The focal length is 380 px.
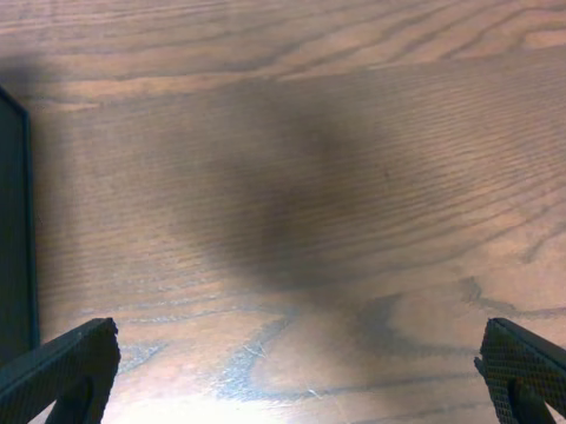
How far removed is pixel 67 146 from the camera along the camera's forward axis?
28.3cm

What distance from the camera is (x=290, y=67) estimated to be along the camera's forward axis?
31.2cm

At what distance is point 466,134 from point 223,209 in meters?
0.20

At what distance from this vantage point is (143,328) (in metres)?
0.25

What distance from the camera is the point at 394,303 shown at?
261 millimetres

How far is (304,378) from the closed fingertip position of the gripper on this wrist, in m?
0.17

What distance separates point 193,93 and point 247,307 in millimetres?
169

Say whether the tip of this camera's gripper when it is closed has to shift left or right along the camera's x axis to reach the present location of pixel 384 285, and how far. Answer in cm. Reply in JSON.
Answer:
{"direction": "right", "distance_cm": 6.8}

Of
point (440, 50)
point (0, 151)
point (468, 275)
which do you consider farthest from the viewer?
point (440, 50)

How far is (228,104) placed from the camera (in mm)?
300

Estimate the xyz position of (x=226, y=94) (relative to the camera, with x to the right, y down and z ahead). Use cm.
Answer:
(-4.4, -9.2, 30.2)

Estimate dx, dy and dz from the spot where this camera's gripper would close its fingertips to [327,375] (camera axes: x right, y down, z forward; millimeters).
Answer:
(26, 71, 151)

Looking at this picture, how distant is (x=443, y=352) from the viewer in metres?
0.25

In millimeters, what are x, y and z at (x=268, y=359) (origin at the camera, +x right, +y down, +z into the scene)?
(-9, 95, 248)

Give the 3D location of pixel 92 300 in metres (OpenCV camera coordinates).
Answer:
(-0.124, 0.058, 0.253)

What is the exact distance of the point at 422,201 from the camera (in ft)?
0.93

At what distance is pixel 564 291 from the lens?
0.27 meters

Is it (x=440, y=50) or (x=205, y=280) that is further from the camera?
(x=440, y=50)

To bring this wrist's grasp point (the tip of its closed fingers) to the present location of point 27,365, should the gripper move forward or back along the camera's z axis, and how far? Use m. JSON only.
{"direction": "back", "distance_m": 0.025}

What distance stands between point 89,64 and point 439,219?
11.66 inches

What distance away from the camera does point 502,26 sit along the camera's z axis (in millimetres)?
337

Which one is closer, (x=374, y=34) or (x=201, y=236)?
(x=201, y=236)

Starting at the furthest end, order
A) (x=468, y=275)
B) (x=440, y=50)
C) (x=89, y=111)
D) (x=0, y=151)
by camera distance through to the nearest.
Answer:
(x=440, y=50) → (x=89, y=111) → (x=468, y=275) → (x=0, y=151)

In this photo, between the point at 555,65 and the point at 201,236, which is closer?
the point at 201,236

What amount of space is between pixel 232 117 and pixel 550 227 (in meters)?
0.26

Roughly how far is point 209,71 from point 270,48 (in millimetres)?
55

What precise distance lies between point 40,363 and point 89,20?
0.33m
